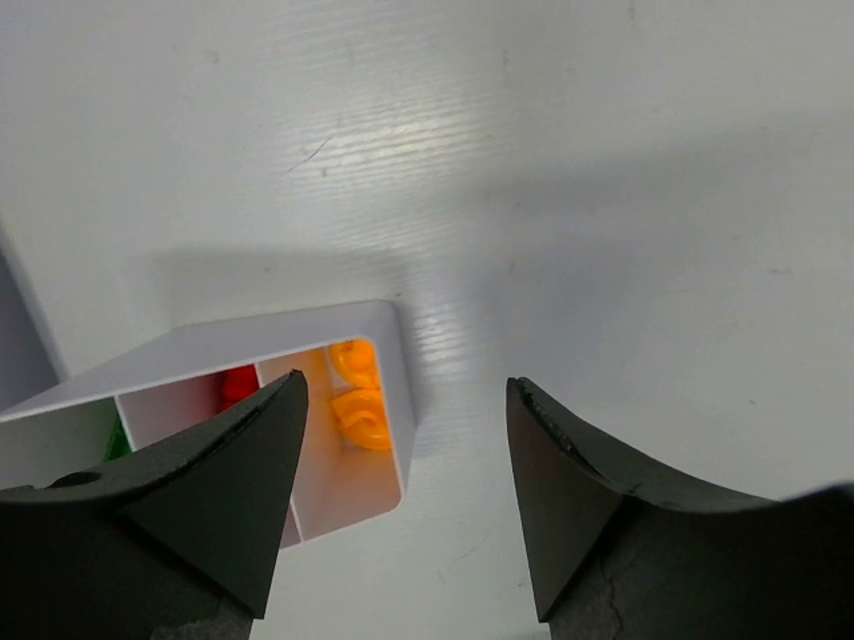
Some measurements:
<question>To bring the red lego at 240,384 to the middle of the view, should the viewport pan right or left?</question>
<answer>Left</answer>
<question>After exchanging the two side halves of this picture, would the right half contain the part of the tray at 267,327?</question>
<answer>Yes</answer>
